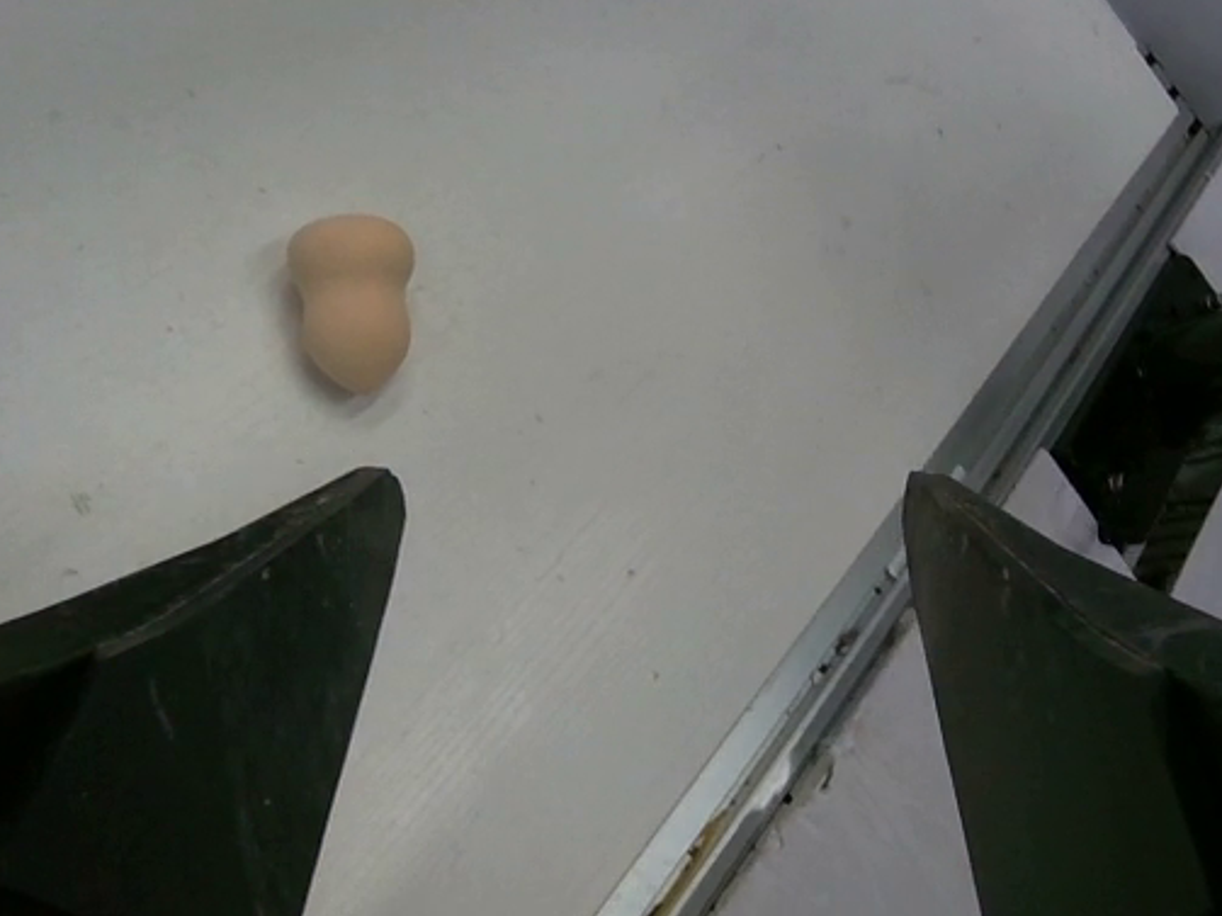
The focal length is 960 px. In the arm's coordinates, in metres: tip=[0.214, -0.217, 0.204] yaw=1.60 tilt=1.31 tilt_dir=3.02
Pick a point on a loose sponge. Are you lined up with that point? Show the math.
Loose sponge: pixel (351, 300)
Spot straight below the gripper: (371, 627)
Error right in the picture ≈ -0.026 m
Error up in the picture ≈ 0.092 m
Picture right, in the arm's axes = (cos(yaw), sin(yaw)) = (cos(1.60), sin(1.60)) = (-0.029, 1.000)
Picture up, in the arm's axes = (-sin(yaw), cos(yaw)) = (-1.000, -0.029)
Move = error right × picture right + error up × picture up = -0.026 × (-0.029, 1.000) + 0.092 × (-1.000, -0.029) = (-0.091, -0.029) m
New position = tip + move = (0.214, -0.217) + (-0.091, -0.029) = (0.123, -0.246) m
Length of the move = √((-0.091)² + (-0.029)²) = 0.096 m
Lined up (within 0.02 m)? 0.096 ≥ 0.02, so no
